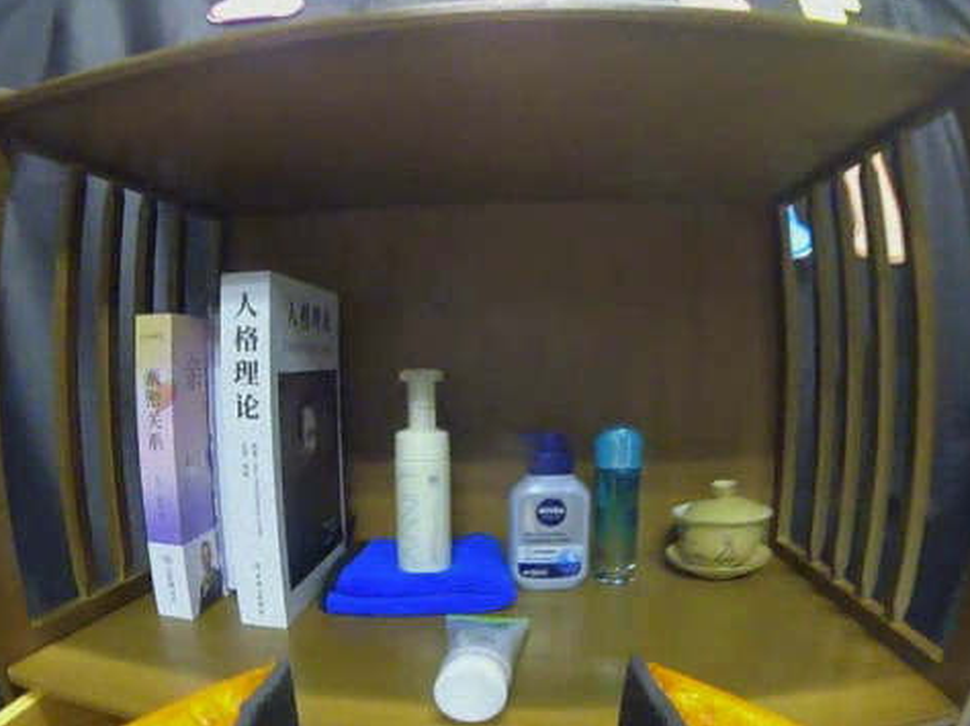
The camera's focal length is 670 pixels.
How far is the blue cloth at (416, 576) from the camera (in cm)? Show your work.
Physical span ≈ 12.3 cm
Edge pixels: (337, 580), (509, 572)
Span in the image = √((509 − 337)² + (580 − 572)²) = 172 px
Distance = focal length × physical span ÷ span in the image = 670 × 12.3 ÷ 172 = 47.9 cm
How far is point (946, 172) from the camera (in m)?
1.00
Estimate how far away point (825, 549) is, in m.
0.46
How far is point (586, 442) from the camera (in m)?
0.59
